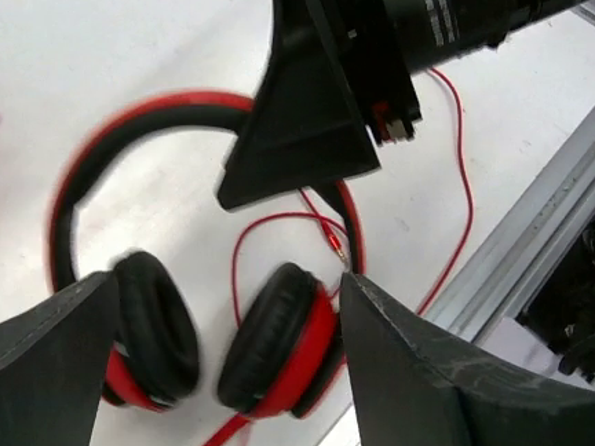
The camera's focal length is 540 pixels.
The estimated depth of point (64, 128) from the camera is eighteen inches.
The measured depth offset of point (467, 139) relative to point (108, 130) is ten inches.
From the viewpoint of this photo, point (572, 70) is twenty-one inches away.
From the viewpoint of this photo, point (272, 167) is ten inches away.
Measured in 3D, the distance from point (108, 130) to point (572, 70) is nineteen inches.
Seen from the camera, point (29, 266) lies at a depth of sixteen inches.
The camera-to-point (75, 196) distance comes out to ten inches.
